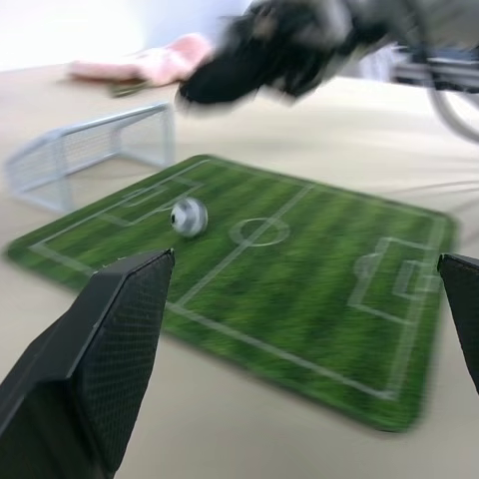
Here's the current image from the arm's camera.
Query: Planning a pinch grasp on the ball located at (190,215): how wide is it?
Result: 2.2 centimeters.
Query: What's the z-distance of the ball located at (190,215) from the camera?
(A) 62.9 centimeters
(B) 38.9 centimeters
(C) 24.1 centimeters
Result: C
